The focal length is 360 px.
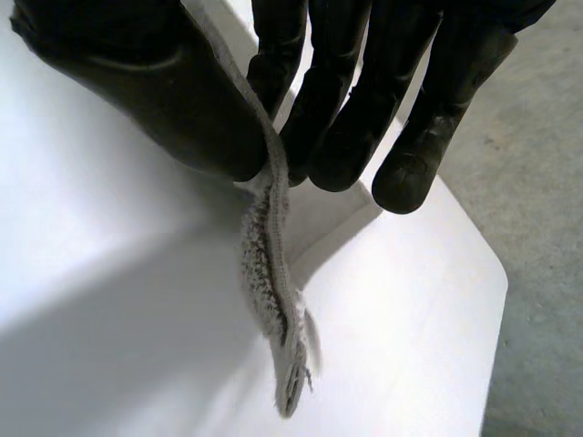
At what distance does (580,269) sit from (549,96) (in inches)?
12.06

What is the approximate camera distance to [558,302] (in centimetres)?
66.7

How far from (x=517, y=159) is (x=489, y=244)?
0.567 feet

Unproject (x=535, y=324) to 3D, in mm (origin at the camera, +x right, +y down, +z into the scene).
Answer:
(491, 217, 707)

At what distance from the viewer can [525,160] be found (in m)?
0.617

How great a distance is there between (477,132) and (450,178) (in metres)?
0.099

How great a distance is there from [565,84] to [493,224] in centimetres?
26.0

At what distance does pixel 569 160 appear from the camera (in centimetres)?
58.2

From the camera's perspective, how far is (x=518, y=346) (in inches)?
29.23

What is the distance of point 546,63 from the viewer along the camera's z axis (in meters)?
0.556

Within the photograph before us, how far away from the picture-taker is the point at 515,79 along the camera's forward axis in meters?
0.585

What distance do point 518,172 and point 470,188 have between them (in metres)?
0.084

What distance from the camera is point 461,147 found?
667 millimetres

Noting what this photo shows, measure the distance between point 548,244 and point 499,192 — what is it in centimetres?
12.5

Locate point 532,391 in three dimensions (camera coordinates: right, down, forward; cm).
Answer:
(52.6, 38.1, 76.6)

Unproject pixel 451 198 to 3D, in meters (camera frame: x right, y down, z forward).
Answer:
(0.312, -0.033, 0.686)

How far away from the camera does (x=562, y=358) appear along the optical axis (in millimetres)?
701

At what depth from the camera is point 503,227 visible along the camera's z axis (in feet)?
2.219
